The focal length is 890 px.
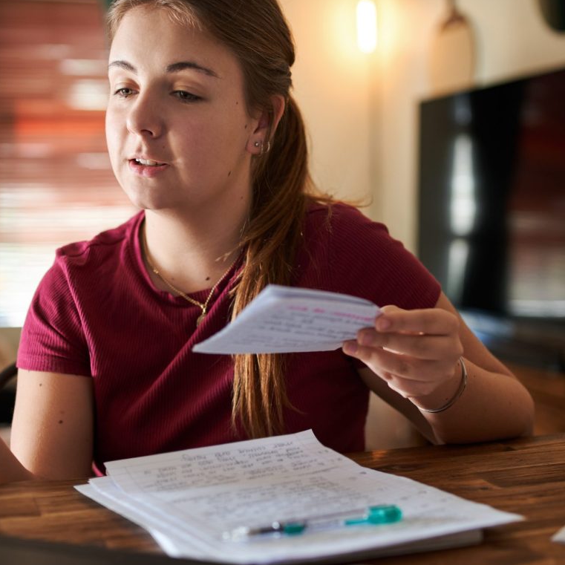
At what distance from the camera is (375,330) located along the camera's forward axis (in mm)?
868

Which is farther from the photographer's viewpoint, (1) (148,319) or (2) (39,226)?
(2) (39,226)

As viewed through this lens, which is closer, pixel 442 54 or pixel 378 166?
pixel 442 54

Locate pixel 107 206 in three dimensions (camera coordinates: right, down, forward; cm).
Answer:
(-91, -39, 460)

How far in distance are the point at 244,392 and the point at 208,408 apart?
0.20 ft

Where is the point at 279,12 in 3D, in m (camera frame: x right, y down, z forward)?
(0.00, -0.42, 1.40)

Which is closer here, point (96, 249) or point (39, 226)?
point (96, 249)

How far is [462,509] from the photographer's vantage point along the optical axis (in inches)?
28.9

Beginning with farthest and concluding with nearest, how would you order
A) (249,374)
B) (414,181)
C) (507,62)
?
(414,181) > (507,62) > (249,374)

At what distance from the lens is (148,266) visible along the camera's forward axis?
135cm

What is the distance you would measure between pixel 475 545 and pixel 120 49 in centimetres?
86

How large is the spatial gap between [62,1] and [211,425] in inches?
150

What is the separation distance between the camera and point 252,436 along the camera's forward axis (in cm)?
121

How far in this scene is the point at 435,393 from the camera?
107 cm

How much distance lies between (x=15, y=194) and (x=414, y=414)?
3.59 m

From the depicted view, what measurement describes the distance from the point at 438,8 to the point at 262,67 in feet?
9.53

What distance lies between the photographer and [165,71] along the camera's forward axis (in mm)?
1219

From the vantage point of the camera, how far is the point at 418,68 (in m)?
4.22

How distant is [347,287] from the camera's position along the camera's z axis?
4.32 feet

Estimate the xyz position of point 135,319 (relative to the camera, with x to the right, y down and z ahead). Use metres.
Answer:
(-0.21, 0.05, 1.29)

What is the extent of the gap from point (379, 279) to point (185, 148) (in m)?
0.34

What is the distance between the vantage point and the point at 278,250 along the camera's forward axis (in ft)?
4.29

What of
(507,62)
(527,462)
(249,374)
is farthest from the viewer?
(507,62)
